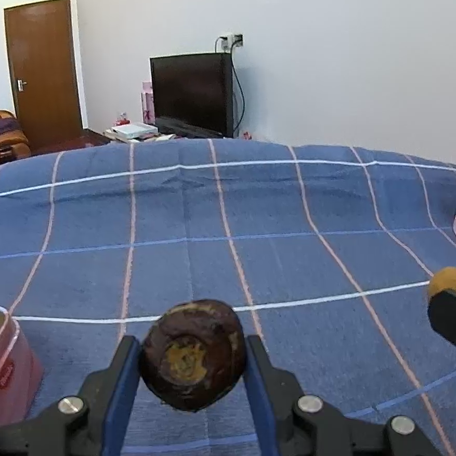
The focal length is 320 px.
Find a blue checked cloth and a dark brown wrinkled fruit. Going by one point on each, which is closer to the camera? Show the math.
Blue checked cloth: at (324, 245), depth ≈ 27.5 cm
Dark brown wrinkled fruit: at (192, 362), depth ≈ 10.4 cm
Depths: 10.4 < 27.5
Closer to the camera: dark brown wrinkled fruit
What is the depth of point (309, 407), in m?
0.07
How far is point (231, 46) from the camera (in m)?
1.35
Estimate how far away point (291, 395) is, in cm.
8.2
